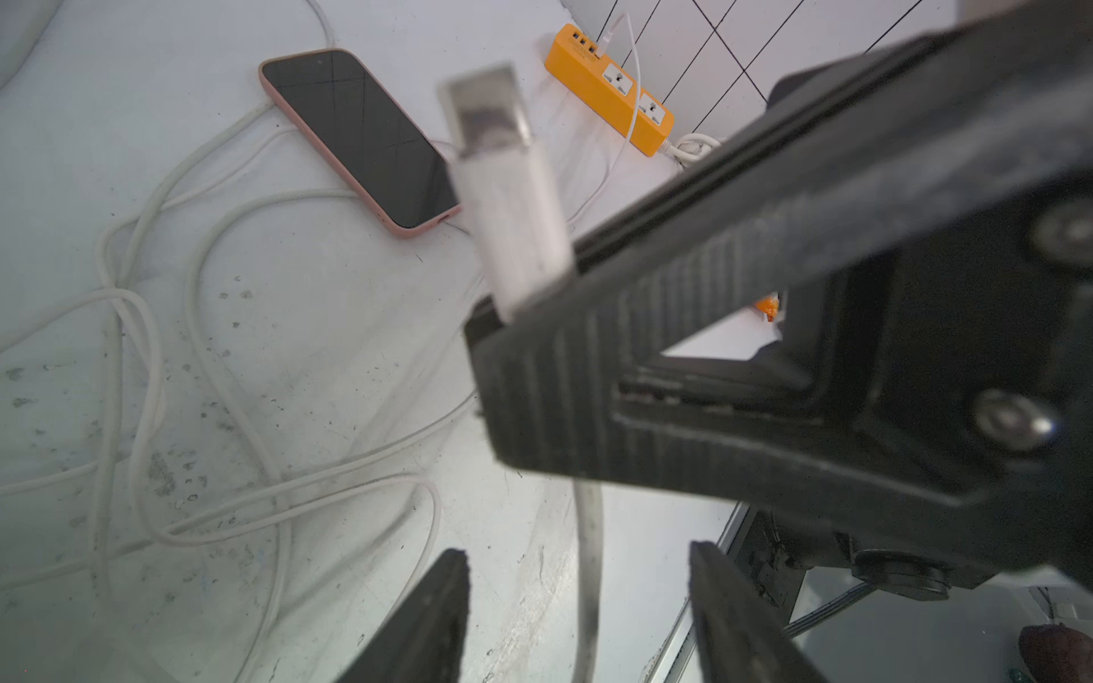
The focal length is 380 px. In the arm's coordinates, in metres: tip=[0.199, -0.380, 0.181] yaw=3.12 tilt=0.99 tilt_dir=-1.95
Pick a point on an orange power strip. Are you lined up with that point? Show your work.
Orange power strip: at (608, 89)
Going straight down, the gripper lands at: (566, 560)
Offset right in the image ≈ 0.117 m
Offset up in the image ≈ 0.414 m
Image right, in the arm's axes = (cos(yaw), sin(yaw)) = (cos(3.12), sin(3.12)) = (-1.000, 0.022)
Image up, in the arm's axes = (-sin(yaw), cos(yaw)) = (-0.022, -1.000)
Move = offset right * image right + offset up * image up = 0.117 * (-1.000, 0.022) + 0.414 * (-0.022, -1.000) = (-0.126, -0.411) m
Target = tip + move = (0.199, -0.380) + (-0.126, -0.411) = (0.073, -0.791) m
Distance to move = sqrt((-0.126)^2 + (-0.411)^2) = 0.430 m
Lined up (within 0.02 m)? 0.430 >= 0.02, so no
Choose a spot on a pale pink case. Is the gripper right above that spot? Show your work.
Pale pink case: at (361, 138)
Going straight down, the gripper lands at: (566, 560)
Offset right in the image ≈ -0.089 m
Offset up in the image ≈ 0.246 m
Image right, in the arm's axes = (cos(yaw), sin(yaw)) = (cos(3.12), sin(3.12)) = (-1.000, 0.022)
Image up, in the arm's axes = (-sin(yaw), cos(yaw)) = (-0.022, -1.000)
Move = offset right * image right + offset up * image up = -0.089 * (-1.000, 0.022) + 0.246 * (-0.022, -1.000) = (0.084, -0.248) m
Target = tip + move = (0.199, -0.380) + (0.084, -0.248) = (0.283, -0.628) m
Distance to move = sqrt(0.084^2 + (-0.248)^2) = 0.262 m
Lined up (within 0.02 m)? 0.262 >= 0.02, so no
